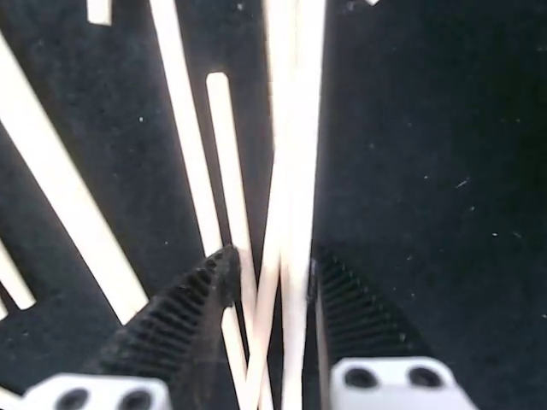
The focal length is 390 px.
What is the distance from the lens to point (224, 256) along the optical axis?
12.5 centimetres

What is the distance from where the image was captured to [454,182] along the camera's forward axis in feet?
0.408

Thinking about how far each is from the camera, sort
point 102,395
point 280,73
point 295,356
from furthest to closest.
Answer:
point 295,356
point 280,73
point 102,395

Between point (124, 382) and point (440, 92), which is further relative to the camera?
point (440, 92)

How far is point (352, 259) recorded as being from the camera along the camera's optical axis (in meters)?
0.135

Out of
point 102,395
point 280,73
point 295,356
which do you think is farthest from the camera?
point 295,356

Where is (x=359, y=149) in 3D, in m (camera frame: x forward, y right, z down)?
(0.120, 0.028, -0.016)

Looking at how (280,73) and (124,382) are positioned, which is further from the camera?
(280,73)

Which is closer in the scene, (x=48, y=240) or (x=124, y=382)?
(x=124, y=382)

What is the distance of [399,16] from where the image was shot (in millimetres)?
106

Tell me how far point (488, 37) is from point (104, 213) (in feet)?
0.415

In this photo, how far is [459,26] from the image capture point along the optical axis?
0.107m

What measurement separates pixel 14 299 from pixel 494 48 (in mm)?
176

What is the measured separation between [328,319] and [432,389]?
0.092 feet

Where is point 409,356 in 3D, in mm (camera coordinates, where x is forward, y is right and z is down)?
(82, 30, 33)

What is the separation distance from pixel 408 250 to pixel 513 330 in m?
0.057

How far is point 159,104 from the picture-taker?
0.114m

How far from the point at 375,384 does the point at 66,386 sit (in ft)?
0.194

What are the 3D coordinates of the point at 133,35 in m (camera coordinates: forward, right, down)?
(0.107, -0.037, -0.045)

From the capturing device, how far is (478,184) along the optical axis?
0.125 m

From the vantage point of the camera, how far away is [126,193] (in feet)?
0.408

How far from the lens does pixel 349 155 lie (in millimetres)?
120
